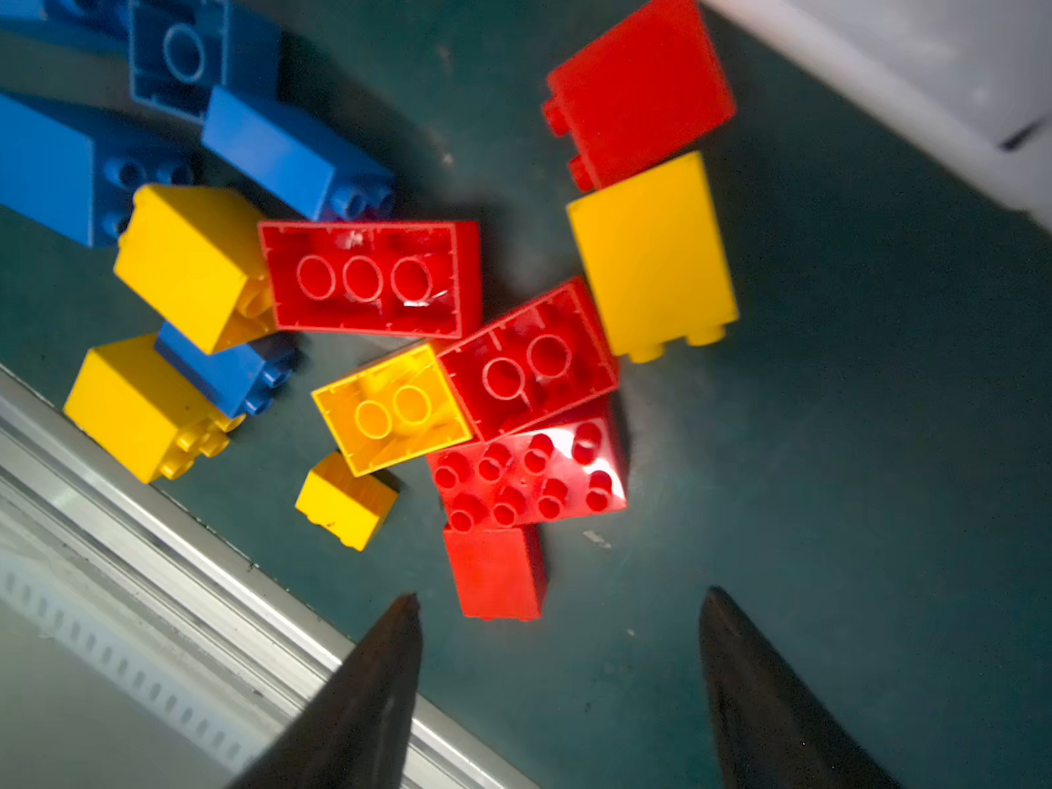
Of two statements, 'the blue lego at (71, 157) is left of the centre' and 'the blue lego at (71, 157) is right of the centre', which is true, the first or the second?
the first
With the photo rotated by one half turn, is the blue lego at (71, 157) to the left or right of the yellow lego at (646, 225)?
right
